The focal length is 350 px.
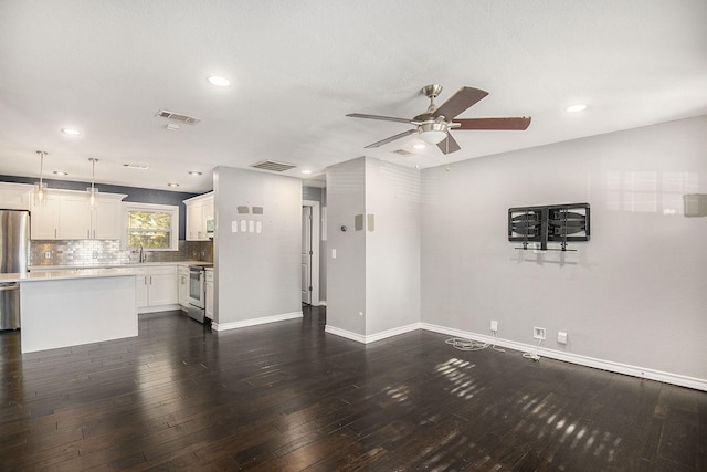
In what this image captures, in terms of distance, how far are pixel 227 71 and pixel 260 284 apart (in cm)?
396

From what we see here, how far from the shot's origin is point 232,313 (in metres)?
5.50

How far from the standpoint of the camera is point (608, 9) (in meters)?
1.82

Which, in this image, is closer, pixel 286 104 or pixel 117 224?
pixel 286 104

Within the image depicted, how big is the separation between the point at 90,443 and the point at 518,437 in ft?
9.62

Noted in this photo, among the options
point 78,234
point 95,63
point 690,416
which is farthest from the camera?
point 78,234

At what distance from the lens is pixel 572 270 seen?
3.98 m

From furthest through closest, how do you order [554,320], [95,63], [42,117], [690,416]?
1. [554,320]
2. [42,117]
3. [690,416]
4. [95,63]

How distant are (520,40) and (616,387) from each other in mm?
3223

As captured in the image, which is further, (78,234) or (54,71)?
(78,234)

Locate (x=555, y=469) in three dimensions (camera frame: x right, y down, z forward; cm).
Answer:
(122, 141, 212)

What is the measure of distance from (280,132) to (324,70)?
146 cm

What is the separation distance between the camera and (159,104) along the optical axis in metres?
3.03

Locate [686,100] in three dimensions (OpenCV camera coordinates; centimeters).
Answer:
(276, -112, 290)

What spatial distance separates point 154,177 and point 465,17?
6.04 metres

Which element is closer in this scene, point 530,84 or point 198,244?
point 530,84

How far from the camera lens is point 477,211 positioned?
4.86 metres

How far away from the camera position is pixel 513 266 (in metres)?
4.49

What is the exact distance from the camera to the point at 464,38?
205cm

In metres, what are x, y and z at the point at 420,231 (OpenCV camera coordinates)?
(1.05, -0.07, 5.52)

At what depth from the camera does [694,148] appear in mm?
3289

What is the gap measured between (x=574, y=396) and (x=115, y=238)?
769 centimetres

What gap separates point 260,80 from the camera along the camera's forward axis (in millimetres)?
2580
